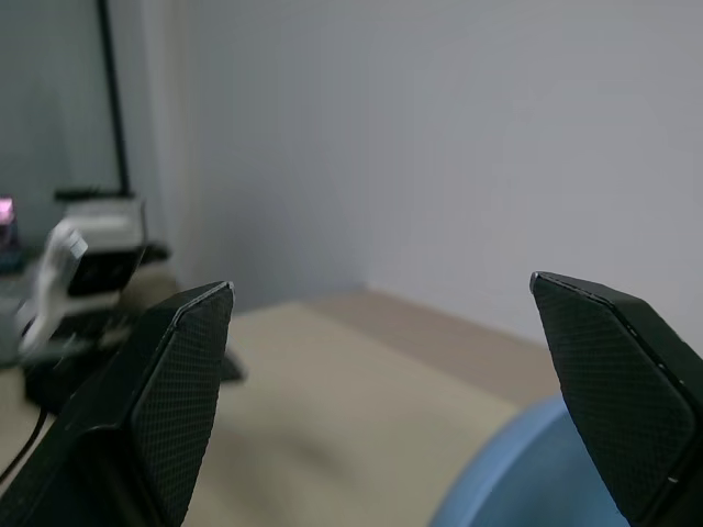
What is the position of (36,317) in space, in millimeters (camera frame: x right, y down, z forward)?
(-181, 31, 249)

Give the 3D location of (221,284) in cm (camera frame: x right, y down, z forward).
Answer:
(-2.9, 0.5, 9.9)

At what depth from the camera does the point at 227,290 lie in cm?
10.1

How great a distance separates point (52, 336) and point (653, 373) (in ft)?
0.94

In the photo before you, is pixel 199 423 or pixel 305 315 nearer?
pixel 199 423

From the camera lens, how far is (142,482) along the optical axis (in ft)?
0.20

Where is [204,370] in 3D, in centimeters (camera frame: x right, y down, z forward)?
(-2.7, 2.0, 8.2)

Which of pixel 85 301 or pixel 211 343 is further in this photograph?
pixel 85 301

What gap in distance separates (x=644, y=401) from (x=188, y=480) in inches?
2.94

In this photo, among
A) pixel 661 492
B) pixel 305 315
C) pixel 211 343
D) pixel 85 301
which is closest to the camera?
pixel 661 492

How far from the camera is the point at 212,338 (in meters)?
0.09

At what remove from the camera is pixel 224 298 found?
0.323 ft

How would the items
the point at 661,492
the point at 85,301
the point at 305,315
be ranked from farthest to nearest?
the point at 305,315, the point at 85,301, the point at 661,492

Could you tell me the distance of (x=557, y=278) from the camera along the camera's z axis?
0.10 m

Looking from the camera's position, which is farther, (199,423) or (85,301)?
(85,301)

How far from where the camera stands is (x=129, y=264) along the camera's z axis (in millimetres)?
259

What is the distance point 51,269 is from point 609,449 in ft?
0.89

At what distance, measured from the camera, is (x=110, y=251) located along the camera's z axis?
24.4 cm

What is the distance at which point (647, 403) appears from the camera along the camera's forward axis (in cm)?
6.5

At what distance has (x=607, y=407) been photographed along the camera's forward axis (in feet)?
0.24
